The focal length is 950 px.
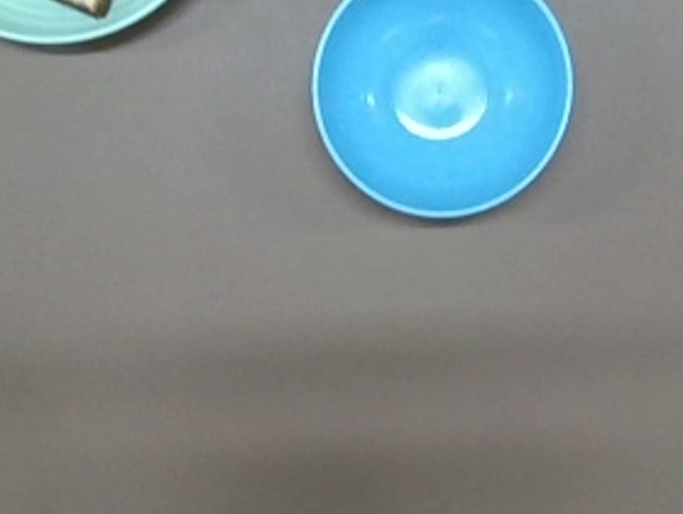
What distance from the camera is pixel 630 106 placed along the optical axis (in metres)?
0.536

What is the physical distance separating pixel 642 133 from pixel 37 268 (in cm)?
36.1

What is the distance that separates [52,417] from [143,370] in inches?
2.47

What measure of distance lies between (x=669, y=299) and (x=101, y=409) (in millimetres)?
343

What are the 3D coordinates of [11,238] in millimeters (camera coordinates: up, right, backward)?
(11, -193, -565)

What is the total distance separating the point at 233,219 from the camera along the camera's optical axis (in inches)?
21.91

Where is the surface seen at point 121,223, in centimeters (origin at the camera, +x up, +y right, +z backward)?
(1.9, -12.8, -56.0)

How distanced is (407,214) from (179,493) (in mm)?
223

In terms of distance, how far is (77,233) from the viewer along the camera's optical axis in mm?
562

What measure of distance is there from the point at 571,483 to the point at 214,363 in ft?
0.742

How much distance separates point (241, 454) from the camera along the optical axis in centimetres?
57.4

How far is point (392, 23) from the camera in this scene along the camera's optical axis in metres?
0.515

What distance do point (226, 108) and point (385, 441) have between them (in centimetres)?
21.7

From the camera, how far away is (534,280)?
1.807 ft

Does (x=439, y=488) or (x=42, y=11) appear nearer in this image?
(x=42, y=11)

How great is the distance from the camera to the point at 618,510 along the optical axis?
22.25 inches

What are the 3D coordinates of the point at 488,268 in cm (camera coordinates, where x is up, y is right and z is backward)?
(-0.6, 8.6, -55.2)

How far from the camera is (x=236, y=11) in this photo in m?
0.542

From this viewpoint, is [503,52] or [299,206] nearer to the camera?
[503,52]

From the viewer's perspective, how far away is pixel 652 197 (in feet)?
1.775
